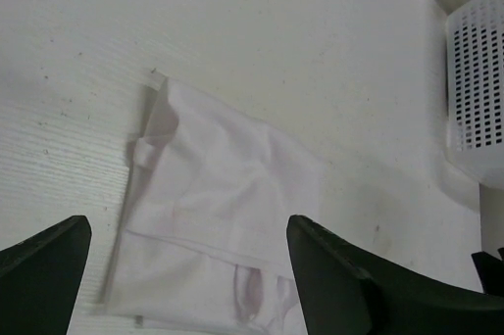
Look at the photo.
**Question:** State the distance between the gripper fingertips and the white garment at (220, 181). I need it in centimetres.
**Answer:** 16.0

